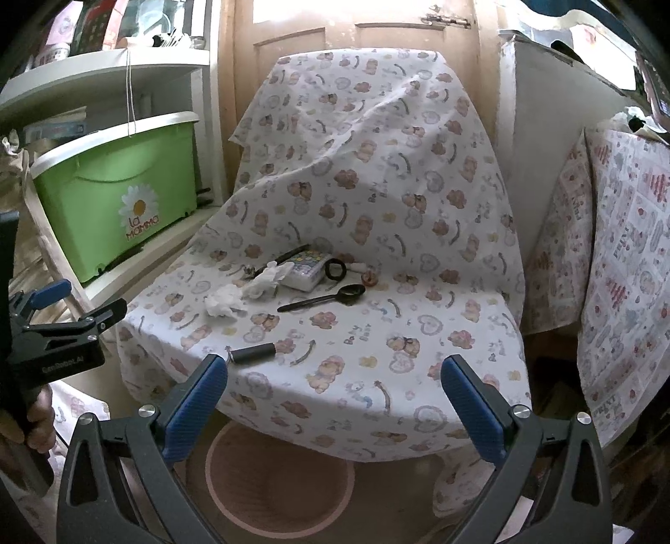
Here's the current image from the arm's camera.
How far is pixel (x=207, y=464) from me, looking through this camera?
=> About 30.8 cm.
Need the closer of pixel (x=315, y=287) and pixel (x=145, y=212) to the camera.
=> Pixel (x=315, y=287).
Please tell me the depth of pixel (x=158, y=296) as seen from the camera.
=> About 34.8 cm.
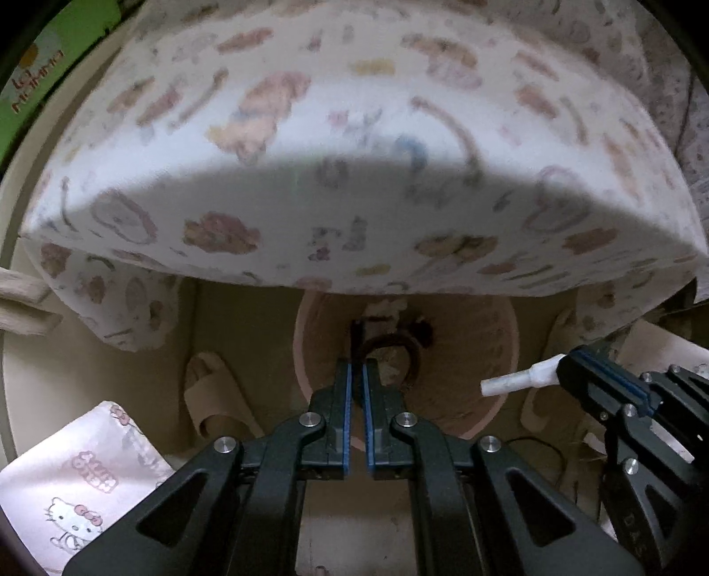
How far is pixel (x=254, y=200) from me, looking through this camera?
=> About 7.9 cm.
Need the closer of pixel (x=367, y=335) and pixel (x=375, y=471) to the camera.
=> Pixel (x=375, y=471).
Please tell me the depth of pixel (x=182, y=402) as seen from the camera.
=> About 40.4 cm.
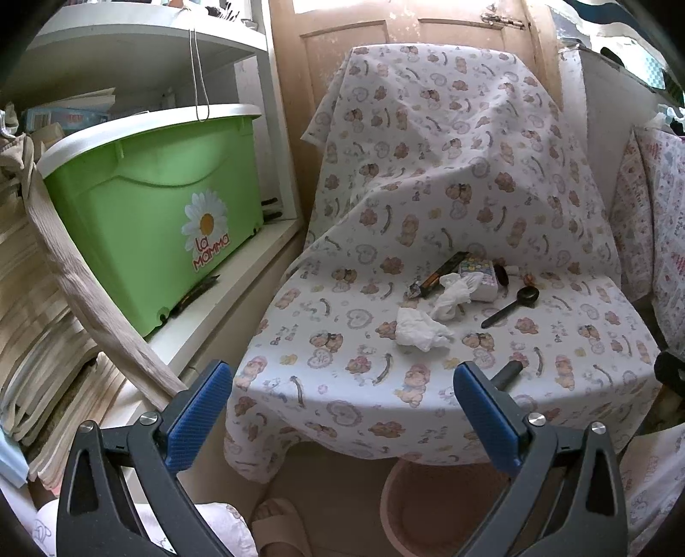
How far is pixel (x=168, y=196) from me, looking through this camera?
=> About 27.9 cm.
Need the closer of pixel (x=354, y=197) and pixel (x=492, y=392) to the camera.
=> Pixel (x=492, y=392).
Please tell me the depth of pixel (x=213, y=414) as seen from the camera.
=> About 8.6 cm.
